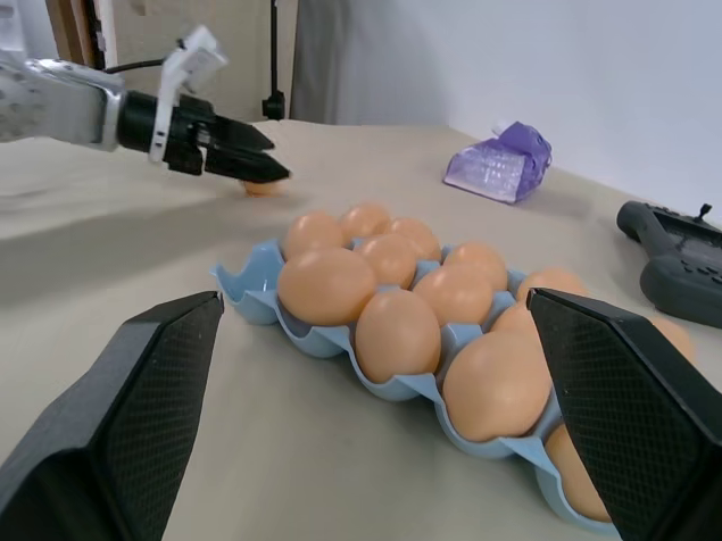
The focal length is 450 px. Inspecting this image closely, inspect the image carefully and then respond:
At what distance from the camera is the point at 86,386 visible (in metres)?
0.062

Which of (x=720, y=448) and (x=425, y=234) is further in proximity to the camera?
(x=425, y=234)

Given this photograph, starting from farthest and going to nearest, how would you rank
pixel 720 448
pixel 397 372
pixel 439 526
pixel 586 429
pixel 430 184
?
pixel 430 184 → pixel 397 372 → pixel 439 526 → pixel 586 429 → pixel 720 448

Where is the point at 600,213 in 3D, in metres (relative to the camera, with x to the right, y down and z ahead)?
(0.311, -0.075, 0.583)

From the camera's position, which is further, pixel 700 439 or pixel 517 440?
pixel 517 440

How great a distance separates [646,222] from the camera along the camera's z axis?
45.8 cm

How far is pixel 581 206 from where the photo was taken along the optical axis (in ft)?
1.964

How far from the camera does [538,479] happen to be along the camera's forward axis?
0.183 meters

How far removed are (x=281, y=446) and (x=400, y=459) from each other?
0.169 ft

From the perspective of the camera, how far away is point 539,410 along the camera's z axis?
18.3 centimetres

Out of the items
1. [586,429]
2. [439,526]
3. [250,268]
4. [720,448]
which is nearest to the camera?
[720,448]

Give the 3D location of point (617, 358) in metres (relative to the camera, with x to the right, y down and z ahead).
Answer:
(0.041, 0.014, 0.071)

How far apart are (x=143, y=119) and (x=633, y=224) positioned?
488 mm

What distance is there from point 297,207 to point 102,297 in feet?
0.689

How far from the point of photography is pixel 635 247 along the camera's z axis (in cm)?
48.3

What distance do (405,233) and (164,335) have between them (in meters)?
0.232

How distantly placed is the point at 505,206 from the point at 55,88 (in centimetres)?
46.1

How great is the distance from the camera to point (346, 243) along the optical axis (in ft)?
0.994

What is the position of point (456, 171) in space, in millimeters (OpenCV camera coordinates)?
(124, -130, 584)

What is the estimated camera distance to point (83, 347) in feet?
0.736

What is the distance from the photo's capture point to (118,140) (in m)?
0.351

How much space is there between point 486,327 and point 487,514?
0.302 feet

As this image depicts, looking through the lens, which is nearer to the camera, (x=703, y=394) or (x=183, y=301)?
(x=703, y=394)
